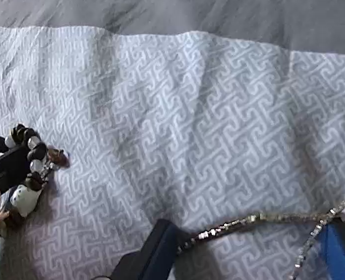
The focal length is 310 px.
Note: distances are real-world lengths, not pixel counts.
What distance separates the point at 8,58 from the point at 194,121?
16.3 cm

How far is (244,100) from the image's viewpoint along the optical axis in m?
0.120

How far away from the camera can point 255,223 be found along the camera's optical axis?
0.319 feet

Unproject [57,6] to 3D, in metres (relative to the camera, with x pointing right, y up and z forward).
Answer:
(-0.097, 0.104, 0.215)

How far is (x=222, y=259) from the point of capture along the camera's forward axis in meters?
0.096

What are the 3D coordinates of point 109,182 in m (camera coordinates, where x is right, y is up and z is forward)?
(-0.027, -0.017, 0.123)

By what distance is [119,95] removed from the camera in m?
0.144

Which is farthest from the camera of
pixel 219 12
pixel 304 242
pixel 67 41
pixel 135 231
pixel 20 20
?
pixel 20 20

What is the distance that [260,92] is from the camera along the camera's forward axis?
0.120 m

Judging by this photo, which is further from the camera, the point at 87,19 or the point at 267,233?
the point at 87,19

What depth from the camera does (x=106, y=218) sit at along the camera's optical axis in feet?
0.381

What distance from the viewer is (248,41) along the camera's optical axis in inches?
5.35

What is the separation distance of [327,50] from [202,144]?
0.073 meters

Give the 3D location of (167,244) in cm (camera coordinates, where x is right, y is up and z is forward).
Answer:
(-0.3, -3.4, 9.7)

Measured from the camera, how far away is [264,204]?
0.099m

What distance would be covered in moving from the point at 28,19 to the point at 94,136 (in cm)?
15.5

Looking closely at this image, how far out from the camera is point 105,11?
190 mm

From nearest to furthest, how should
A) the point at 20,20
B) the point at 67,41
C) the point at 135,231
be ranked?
the point at 135,231
the point at 67,41
the point at 20,20

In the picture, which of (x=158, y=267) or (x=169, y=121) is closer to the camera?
(x=158, y=267)

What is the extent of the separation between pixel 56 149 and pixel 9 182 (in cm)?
3.1

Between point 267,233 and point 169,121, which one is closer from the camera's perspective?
point 267,233

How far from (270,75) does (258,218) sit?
0.200 ft
